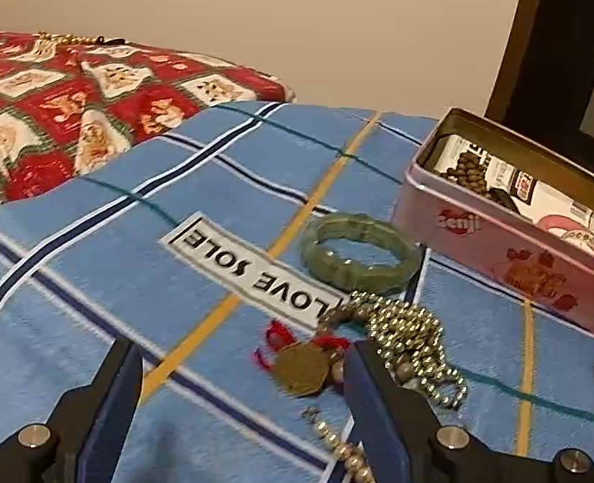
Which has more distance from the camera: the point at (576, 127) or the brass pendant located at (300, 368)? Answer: The point at (576, 127), by depth.
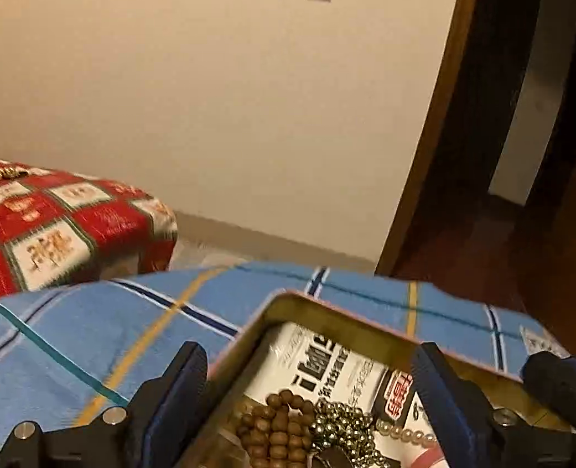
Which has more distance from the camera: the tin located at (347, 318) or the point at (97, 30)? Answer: The point at (97, 30), by depth.
